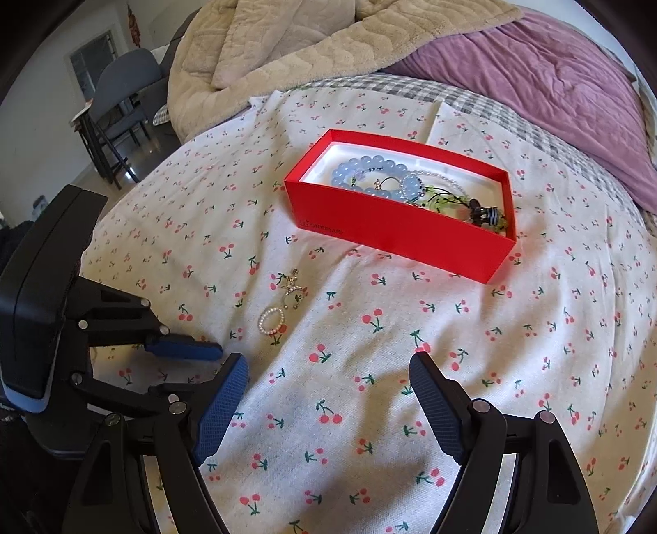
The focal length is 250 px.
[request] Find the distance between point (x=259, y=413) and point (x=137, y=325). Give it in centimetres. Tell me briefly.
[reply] Point (x=137, y=325) lies at a distance from point (x=259, y=413) of about 9.9 cm.
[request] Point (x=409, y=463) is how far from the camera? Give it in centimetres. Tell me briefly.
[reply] From the lens, point (x=409, y=463) is about 11.8 cm away.
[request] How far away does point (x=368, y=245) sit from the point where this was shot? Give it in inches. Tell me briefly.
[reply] From where the picture was taken, point (x=368, y=245) is about 8.2 in away.
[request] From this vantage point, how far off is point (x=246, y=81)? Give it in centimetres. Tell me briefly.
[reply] The estimated depth of point (x=246, y=81) from the camera is 41.8 cm.
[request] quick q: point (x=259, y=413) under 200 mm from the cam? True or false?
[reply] true
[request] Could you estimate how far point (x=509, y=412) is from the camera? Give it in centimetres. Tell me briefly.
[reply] In camera coordinates, point (x=509, y=412) has a depth of 12.3 cm.
